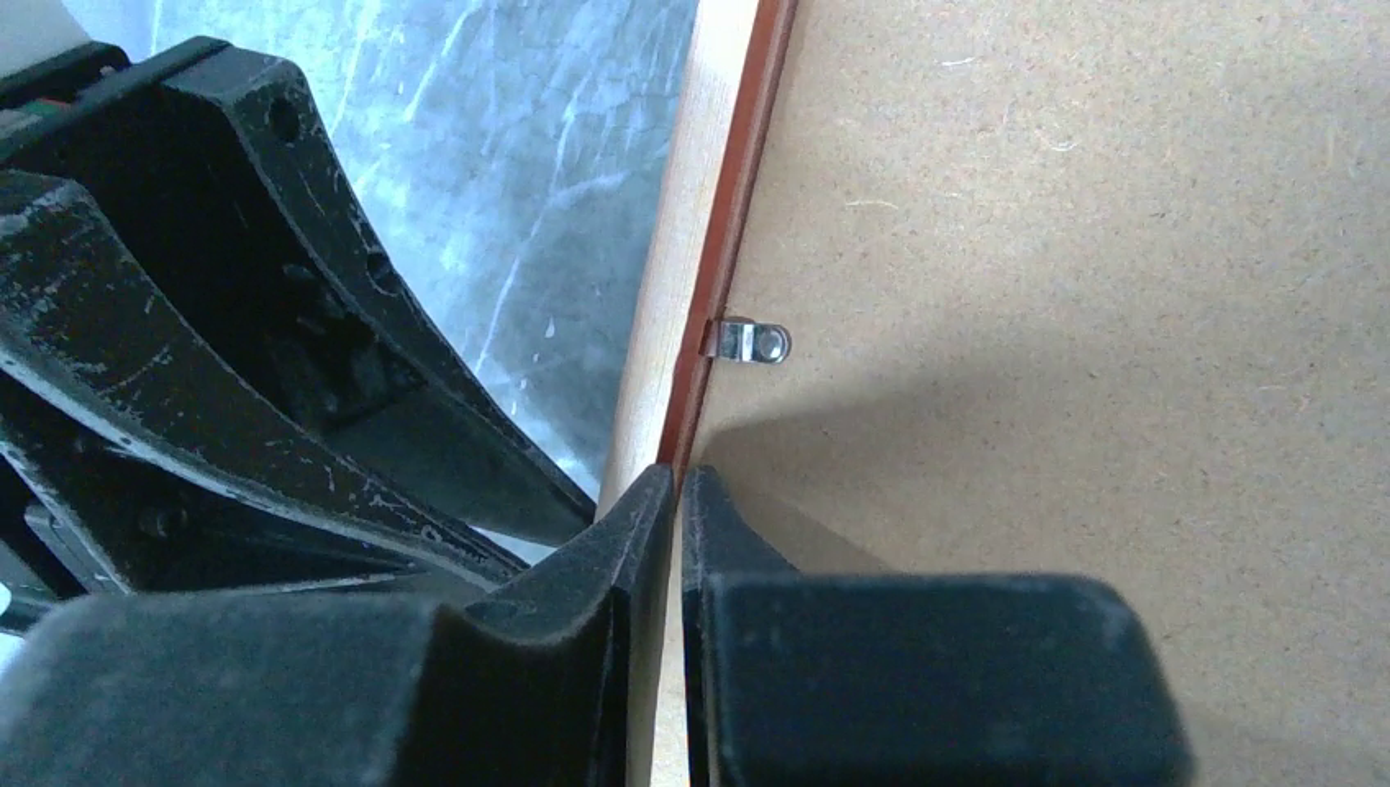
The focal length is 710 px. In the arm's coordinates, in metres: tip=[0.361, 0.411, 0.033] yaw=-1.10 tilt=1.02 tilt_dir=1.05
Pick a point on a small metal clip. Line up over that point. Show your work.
Small metal clip: pixel (740, 340)
Going straight down, the gripper lands at: (700, 475)
Error right in the image ≈ 0.010 m
Error up in the image ≈ 0.029 m
Image right, in the arm's axes = (cos(yaw), sin(yaw)) = (cos(-1.10), sin(-1.10)) = (0.454, -0.891)
Image up, in the arm's axes = (-sin(yaw), cos(yaw)) = (0.891, 0.454)
Move = error right × image right + error up × image up = 0.010 × (0.454, -0.891) + 0.029 × (0.891, 0.454) = (0.030, 0.004) m
New position = tip + move = (0.361, 0.411) + (0.030, 0.004) = (0.391, 0.415) m
Length of the move = √(0.030² + 0.004²) = 0.030 m
Lined up to begin with (within 0.02 m)? 0.030 ≥ 0.02, so no
